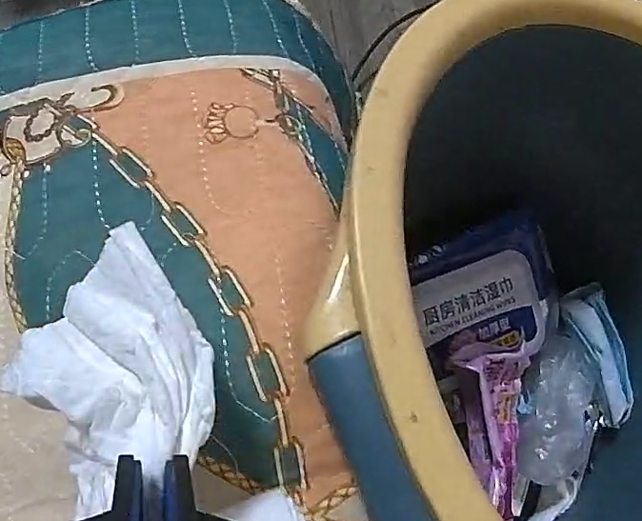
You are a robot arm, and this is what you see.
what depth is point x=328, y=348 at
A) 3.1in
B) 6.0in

B

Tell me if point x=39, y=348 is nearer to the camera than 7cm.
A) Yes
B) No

B

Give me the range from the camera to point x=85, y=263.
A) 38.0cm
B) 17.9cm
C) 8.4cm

B

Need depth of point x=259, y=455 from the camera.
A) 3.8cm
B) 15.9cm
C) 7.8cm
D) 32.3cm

B

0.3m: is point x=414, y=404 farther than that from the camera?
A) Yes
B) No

B

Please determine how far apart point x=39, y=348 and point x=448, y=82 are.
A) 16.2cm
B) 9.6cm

A

